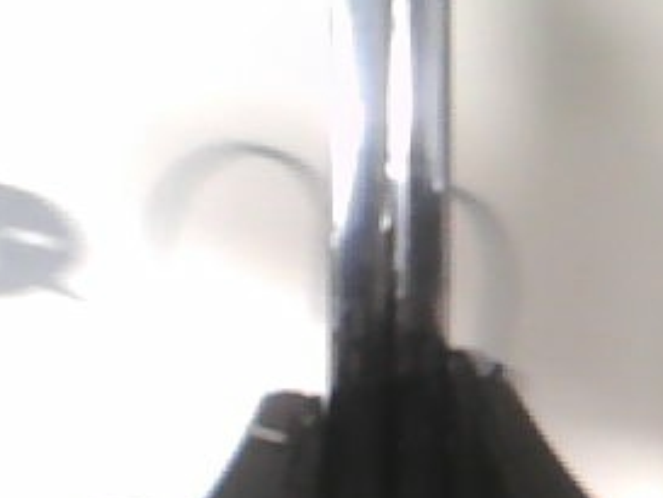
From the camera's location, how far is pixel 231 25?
5.93 inches

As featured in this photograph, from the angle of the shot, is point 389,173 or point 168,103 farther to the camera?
point 168,103

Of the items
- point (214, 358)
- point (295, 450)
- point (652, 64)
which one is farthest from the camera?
point (214, 358)

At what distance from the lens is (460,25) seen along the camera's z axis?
0.474 ft

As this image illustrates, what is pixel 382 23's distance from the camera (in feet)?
0.348

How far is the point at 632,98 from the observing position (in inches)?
5.63

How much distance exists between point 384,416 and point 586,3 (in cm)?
5.9

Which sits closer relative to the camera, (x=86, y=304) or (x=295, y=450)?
(x=295, y=450)

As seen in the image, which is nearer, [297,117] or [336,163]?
[336,163]

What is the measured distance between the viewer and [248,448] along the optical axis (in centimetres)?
10.2

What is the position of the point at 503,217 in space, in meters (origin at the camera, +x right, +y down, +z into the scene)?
(0.022, -0.004, 0.152)

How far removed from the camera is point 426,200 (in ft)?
0.362

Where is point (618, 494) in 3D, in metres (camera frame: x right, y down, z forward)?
(0.038, 0.032, 0.161)

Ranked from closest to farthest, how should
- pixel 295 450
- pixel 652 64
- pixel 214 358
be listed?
pixel 295 450 → pixel 652 64 → pixel 214 358

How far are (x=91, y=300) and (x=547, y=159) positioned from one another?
0.217 ft

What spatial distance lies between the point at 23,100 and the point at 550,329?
0.076 m

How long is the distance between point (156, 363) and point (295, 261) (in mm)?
26

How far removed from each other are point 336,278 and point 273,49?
4.7 centimetres

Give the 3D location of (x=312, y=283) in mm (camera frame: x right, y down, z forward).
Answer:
(-3, 4, 160)

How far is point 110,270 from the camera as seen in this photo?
166 millimetres

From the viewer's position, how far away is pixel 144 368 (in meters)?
0.170

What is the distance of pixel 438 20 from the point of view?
0.108 metres
